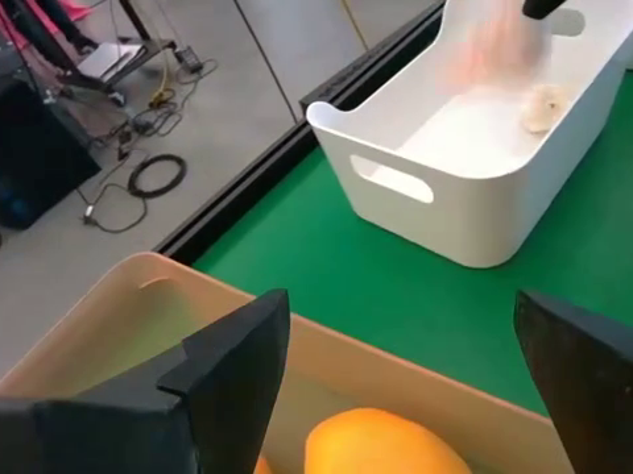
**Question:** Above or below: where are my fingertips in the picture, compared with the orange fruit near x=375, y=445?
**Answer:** The fingertips appear above the orange fruit near x=375, y=445 in the picture.

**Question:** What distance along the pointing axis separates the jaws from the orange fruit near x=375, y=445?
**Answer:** The orange fruit near x=375, y=445: 2.7 cm.

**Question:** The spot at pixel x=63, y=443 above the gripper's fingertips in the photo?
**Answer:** No.

